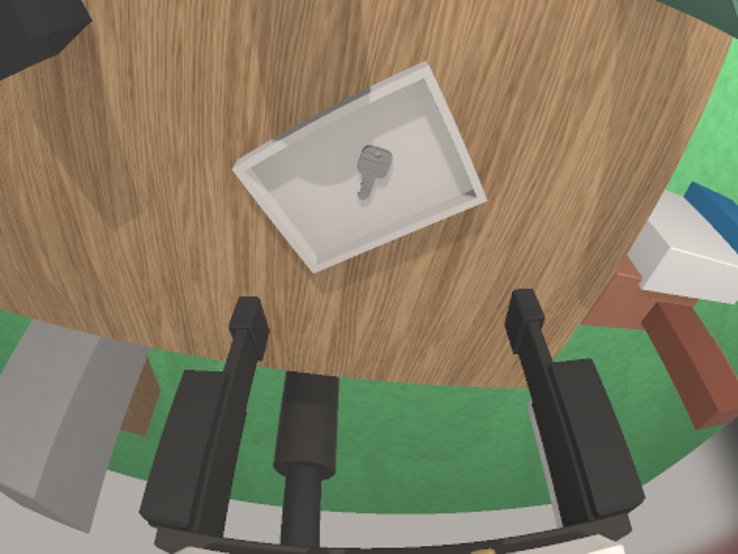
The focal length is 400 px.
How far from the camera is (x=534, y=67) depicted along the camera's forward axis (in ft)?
0.647

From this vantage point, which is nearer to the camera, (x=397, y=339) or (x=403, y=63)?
(x=403, y=63)

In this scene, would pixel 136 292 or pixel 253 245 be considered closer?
pixel 253 245

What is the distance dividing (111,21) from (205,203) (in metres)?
0.141

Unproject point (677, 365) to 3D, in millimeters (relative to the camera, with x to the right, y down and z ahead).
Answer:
(845, 254, 855)

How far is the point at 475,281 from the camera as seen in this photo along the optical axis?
0.308 m

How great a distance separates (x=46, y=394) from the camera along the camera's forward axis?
24.22 inches

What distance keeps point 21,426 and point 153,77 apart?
780 mm

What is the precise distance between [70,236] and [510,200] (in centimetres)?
35.3

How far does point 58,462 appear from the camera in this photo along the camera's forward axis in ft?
1.838

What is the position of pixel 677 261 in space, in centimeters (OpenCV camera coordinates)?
(82.2, -3.5, 84.6)

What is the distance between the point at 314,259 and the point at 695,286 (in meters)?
1.182

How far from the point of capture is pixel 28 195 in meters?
0.247

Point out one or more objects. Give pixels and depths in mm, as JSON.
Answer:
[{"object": "key", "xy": [372, 167], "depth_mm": 237}, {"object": "tray", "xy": [333, 180], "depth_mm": 247}, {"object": "block", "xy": [38, 3], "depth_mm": 126}]

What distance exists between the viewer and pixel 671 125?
0.211 meters

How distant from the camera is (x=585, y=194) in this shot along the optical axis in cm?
25.3

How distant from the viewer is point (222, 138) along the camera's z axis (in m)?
0.229
